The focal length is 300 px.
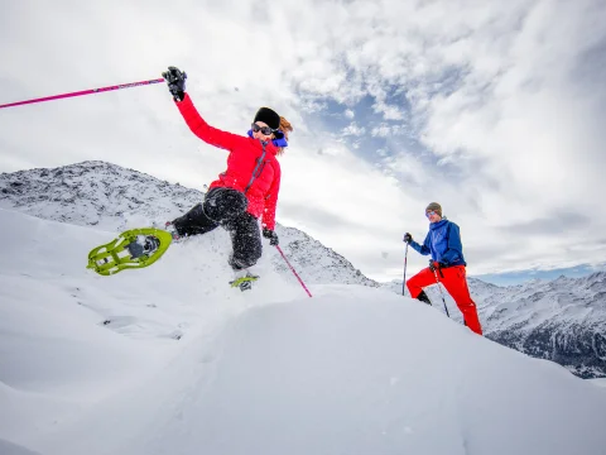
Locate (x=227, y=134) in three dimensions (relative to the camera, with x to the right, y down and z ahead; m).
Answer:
(-1.00, -1.23, 4.06)

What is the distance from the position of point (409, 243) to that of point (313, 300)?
16.7 feet

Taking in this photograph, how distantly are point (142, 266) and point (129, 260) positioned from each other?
0.60 ft

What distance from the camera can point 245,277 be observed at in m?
4.10

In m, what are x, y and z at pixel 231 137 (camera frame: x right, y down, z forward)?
(-0.95, -1.20, 4.07)

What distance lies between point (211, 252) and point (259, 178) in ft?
5.34

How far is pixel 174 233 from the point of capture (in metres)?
4.10

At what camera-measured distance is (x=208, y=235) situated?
4.77 metres

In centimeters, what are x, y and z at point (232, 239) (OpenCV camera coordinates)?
(-94, 16, 409)

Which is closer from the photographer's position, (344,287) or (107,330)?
(344,287)

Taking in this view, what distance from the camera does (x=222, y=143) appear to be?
4.05 m

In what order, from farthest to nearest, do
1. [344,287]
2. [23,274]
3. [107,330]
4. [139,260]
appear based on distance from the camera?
[23,274] > [107,330] > [139,260] > [344,287]

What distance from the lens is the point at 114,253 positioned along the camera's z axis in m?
3.98

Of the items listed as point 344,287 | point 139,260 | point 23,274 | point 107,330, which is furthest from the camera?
point 23,274

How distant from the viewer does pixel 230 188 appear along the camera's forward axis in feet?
12.8

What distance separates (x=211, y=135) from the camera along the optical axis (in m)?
4.03

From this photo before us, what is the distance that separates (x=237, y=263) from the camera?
4.13 m

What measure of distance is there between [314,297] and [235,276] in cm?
179

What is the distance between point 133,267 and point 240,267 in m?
1.35

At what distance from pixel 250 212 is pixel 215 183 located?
0.60 meters

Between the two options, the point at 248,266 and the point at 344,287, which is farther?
the point at 248,266

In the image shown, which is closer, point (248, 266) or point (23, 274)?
point (248, 266)

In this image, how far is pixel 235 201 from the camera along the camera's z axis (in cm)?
384
